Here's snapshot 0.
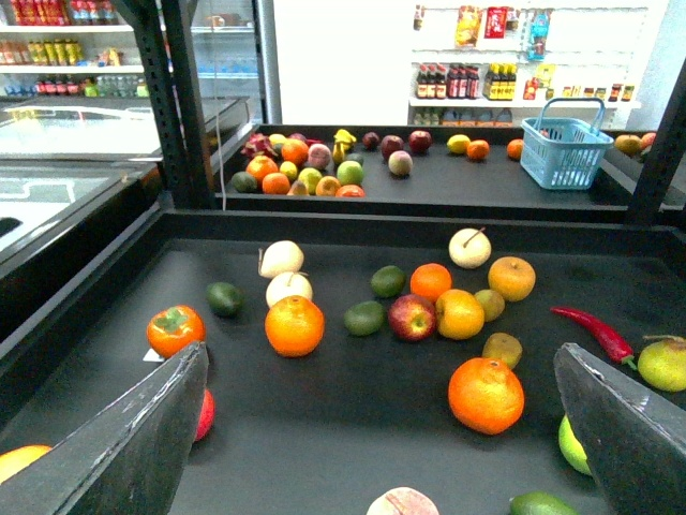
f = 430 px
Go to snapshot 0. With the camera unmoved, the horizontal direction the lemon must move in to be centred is left.
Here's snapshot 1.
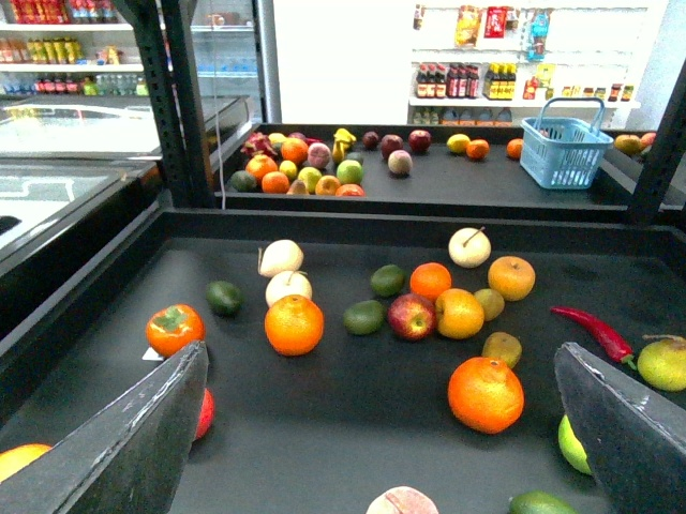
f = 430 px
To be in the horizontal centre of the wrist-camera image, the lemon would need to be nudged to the left.
